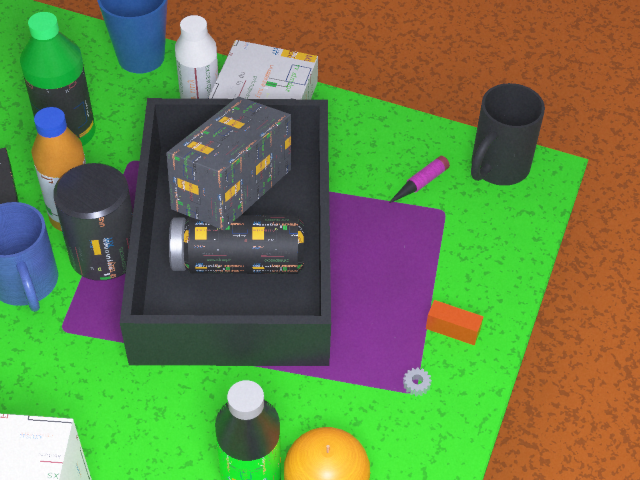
camera depth of the point at x=165, y=261: 1214 mm.
camera depth of the can at x=95, y=219: 1118 mm.
camera depth of the gear at x=417, y=387: 1116 mm.
camera depth of the jar at x=238, y=246: 1161 mm.
camera depth of the bottle at x=57, y=75: 1225 mm.
camera depth of the point at x=403, y=381: 1125 mm.
Euclidean distance the gear at x=417, y=387 to the bottle at x=57, y=75: 507 mm.
